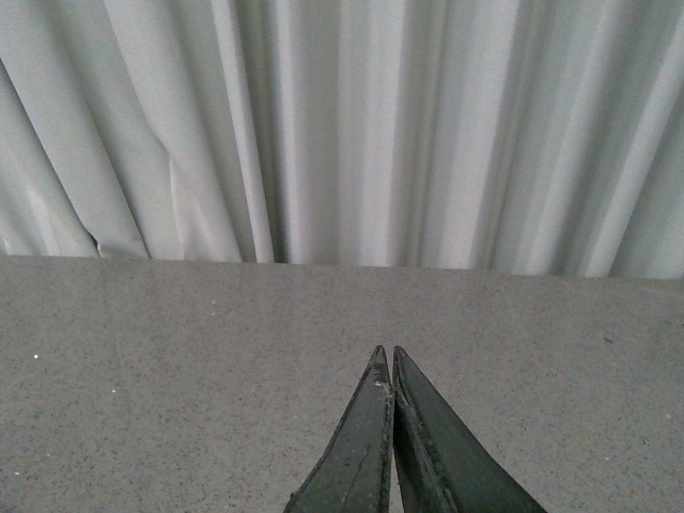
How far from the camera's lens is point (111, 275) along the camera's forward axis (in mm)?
655

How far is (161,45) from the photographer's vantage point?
0.513m

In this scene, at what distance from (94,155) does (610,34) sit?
0.695 metres

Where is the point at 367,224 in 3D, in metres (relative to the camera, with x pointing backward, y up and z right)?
(-0.683, 0.059, 0.039)

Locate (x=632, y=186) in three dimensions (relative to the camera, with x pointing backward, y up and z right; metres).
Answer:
(-0.588, 0.105, 0.404)

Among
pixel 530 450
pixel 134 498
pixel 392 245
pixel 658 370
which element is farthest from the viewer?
pixel 392 245

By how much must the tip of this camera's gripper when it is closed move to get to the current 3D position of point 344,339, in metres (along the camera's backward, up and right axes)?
(-0.431, -0.074, -0.005)

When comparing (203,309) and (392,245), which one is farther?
(392,245)

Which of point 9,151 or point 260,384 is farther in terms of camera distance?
point 9,151

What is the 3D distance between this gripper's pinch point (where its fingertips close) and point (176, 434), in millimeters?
380

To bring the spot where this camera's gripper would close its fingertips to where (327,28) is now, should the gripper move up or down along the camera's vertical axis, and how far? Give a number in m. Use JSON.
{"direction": "up", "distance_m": 0.324}

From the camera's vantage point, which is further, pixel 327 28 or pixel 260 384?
pixel 327 28

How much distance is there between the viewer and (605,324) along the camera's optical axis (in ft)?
1.834

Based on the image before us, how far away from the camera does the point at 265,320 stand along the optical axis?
1.847 ft

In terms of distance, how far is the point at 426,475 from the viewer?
0.067 metres

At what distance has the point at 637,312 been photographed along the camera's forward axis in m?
0.583

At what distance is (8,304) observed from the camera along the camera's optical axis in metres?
0.592

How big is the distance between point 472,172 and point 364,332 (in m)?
0.283

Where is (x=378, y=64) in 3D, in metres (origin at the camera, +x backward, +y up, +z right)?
(-0.554, 0.258, 0.048)

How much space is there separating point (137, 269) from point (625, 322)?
71.5 centimetres

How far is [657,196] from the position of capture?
619mm

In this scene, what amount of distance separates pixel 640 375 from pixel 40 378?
2.219 feet

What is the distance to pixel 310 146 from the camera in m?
0.611

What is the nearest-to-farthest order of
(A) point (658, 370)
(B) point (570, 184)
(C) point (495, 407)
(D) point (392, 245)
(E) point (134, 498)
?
(E) point (134, 498), (C) point (495, 407), (A) point (658, 370), (B) point (570, 184), (D) point (392, 245)

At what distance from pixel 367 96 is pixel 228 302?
34.4 cm

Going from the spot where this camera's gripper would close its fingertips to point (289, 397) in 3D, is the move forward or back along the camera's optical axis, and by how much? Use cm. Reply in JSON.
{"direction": "forward", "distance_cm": 35.0}

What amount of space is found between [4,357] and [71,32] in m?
0.411
